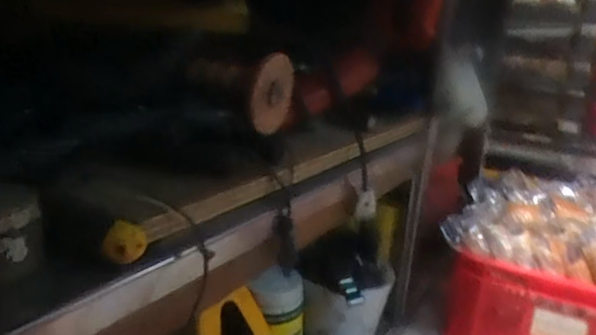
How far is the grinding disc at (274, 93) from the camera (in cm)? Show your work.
Endpoints: (278, 52), (264, 134)
True size ≈ 7.9 cm
Apparent size = √((278 − 264)² + (134 − 52)²) = 83 px
Focal length ≈ 540 px
Depth = focal length × true size / apparent size = 540 × 7.9 / 83 = 51.4 cm
